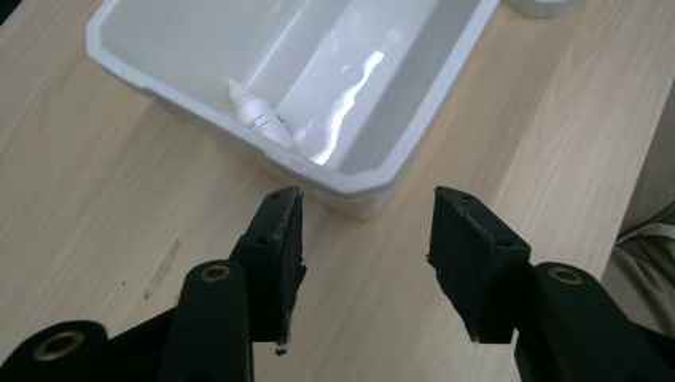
Question: Who's closer to the camera, the surface at (392,126) or the surface at (491,335)?
A: the surface at (392,126) B: the surface at (491,335)
Answer: B

Question: Camera distance of the small white bottle at (257,116)?
A: 95 centimeters B: 62 centimeters C: 26 centimeters D: 40 centimeters
Answer: C

Question: Work out which of the surface at (529,233) and the surface at (174,360) is closer to the camera.
A: the surface at (174,360) B: the surface at (529,233)
Answer: A

Question: how far between the surface at (529,233) and the small white bottle at (257,116)
A: 15 centimeters B: 10 centimeters C: 22 centimeters
Answer: C

Question: Camera distance of the surface at (177,295)?
A: 27 centimeters B: 38 centimeters C: 54 centimeters D: 19 centimeters
Answer: A

